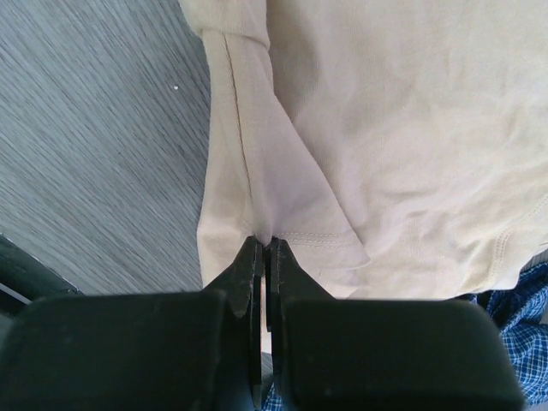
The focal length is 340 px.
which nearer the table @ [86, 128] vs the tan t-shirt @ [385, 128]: The table
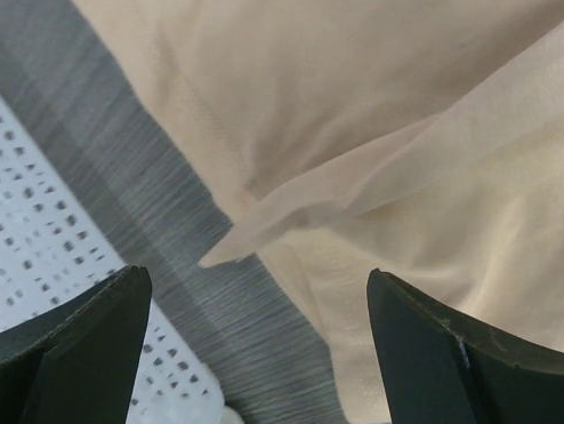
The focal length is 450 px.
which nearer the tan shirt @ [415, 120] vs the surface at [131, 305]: The surface at [131, 305]
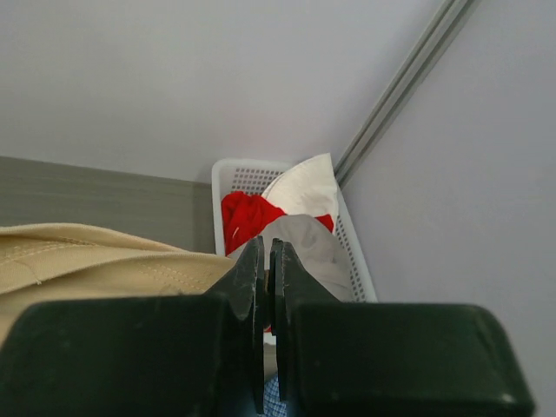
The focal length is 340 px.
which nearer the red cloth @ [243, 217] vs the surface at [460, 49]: The surface at [460, 49]
